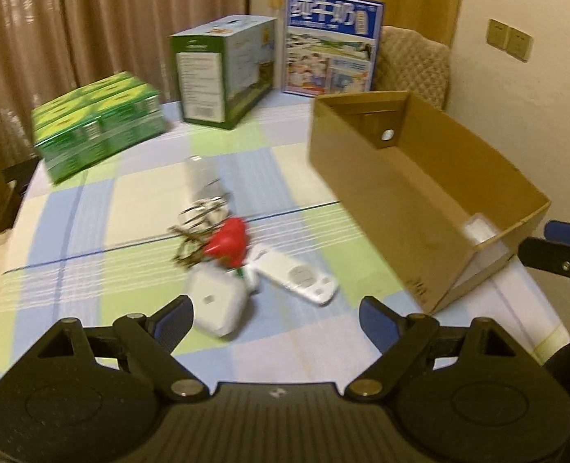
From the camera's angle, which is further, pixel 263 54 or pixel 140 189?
pixel 263 54

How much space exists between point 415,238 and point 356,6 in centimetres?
54.5

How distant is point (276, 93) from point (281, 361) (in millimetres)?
673

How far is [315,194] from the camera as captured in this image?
486 mm

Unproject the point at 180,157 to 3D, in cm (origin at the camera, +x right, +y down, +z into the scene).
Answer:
(-19.5, -13.9, 53.7)

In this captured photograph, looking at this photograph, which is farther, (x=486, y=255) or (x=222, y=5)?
(x=222, y=5)

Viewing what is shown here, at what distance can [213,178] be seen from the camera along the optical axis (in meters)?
0.419

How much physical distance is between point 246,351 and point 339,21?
2.226ft

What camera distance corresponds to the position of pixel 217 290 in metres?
0.303

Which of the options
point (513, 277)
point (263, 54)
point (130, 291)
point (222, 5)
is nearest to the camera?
point (130, 291)

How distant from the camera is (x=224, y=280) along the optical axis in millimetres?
305

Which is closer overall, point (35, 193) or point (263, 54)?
point (35, 193)

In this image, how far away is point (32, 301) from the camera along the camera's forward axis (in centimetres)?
31.0

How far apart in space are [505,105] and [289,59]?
69.6 centimetres

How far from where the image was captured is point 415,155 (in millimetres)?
556

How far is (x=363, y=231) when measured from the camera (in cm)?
42.8

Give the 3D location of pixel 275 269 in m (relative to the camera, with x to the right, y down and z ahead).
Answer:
(-0.012, 0.046, 0.367)

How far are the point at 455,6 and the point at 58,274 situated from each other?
4.198 feet

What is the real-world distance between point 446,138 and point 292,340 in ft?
1.381

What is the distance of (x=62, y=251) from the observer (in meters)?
0.372

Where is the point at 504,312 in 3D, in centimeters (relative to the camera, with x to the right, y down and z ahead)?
(31.1, 11.5, 33.9)

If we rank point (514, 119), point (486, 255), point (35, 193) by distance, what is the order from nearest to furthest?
point (486, 255) < point (35, 193) < point (514, 119)

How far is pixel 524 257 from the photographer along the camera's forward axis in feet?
0.509
